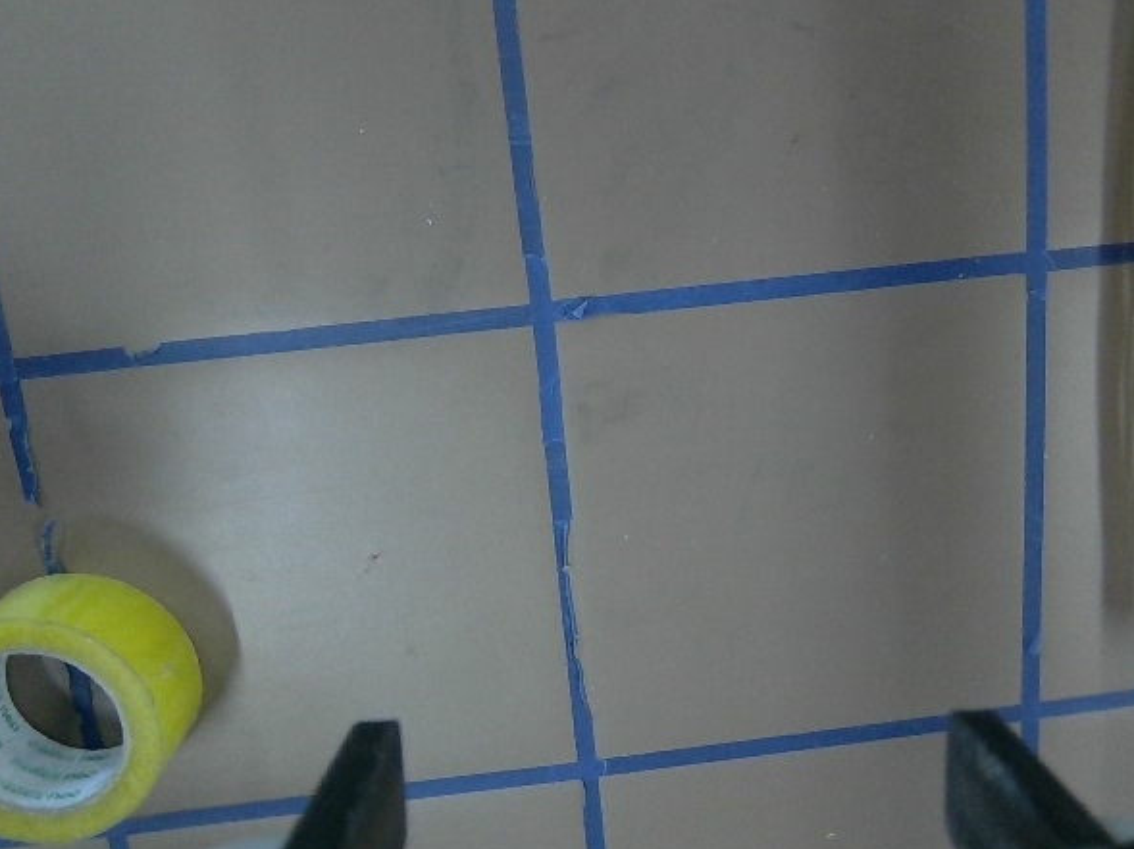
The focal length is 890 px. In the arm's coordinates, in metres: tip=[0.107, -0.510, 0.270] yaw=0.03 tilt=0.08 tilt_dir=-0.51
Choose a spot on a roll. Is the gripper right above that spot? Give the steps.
Roll: pixel (81, 709)
Spot straight below the gripper: (591, 453)
Gap right in the picture ≈ -0.260 m
Gap up in the picture ≈ -0.122 m
Picture right, in the arm's axes = (cos(yaw), sin(yaw)) = (cos(0.03), sin(0.03)) = (1.000, 0.030)
Picture up, in the arm's axes = (-sin(yaw), cos(yaw)) = (-0.030, 1.000)
Move = gap right × picture right + gap up × picture up = -0.260 × (1.000, 0.030) + (-0.122) × (-0.030, 1.000) = (-0.256, -0.130) m
Target = tip + move = (0.107, -0.510) + (-0.256, -0.130) = (-0.149, -0.640) m
Length of the move = √((-0.256)² + (-0.130)²) = 0.287 m
Lined up (within 0.02 m)? 0.287 ≥ 0.02, so no
